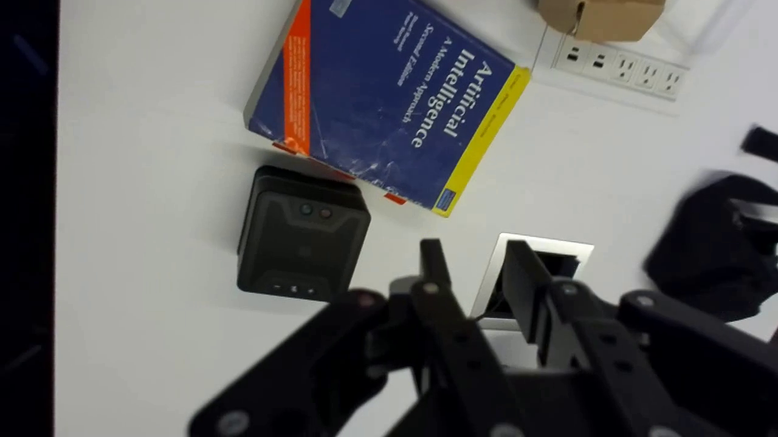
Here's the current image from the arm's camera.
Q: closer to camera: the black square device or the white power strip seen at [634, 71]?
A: the black square device
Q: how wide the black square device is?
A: 0.121 metres
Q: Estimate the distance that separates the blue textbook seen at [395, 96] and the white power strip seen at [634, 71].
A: 0.319 metres
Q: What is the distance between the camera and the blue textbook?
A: 0.451 metres
